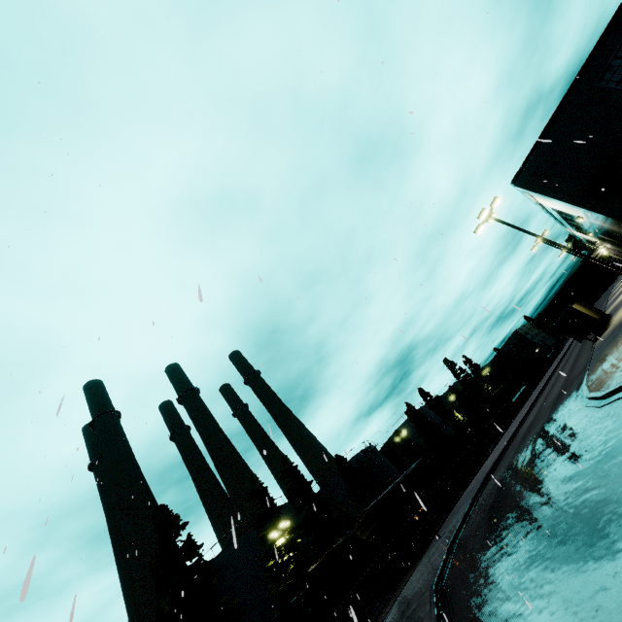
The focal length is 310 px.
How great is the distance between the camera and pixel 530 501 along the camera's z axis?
12438 mm

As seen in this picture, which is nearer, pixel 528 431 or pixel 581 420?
pixel 581 420

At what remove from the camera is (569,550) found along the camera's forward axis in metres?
7.25

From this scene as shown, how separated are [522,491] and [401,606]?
30.5ft

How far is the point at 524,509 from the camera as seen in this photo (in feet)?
40.5

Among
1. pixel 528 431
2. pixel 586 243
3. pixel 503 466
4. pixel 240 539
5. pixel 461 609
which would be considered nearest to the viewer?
pixel 461 609

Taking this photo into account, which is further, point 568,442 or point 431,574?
point 431,574

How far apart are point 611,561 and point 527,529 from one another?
5821 mm

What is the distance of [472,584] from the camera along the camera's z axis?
11.1m

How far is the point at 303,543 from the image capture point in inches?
1459

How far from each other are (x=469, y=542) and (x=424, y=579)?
12.0 feet

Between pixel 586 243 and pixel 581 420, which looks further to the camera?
pixel 586 243

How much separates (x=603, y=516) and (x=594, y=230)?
2273cm

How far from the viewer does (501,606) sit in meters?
8.01

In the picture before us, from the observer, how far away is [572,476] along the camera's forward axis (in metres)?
10.5

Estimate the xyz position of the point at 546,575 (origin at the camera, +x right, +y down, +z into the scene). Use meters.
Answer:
(5.51, 6.19, 7.27)

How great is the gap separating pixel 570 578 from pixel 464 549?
39.0 ft

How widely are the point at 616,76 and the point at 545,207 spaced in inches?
351

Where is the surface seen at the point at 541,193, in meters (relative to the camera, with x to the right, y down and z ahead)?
(10.10, -5.12, 13.61)

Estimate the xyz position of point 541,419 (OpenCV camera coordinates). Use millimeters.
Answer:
(18787, 8820, 25312)

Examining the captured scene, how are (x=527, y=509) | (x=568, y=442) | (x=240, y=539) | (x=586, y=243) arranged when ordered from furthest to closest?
(x=586, y=243)
(x=240, y=539)
(x=568, y=442)
(x=527, y=509)

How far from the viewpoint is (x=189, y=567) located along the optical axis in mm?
28938

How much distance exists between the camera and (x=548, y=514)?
9867 millimetres
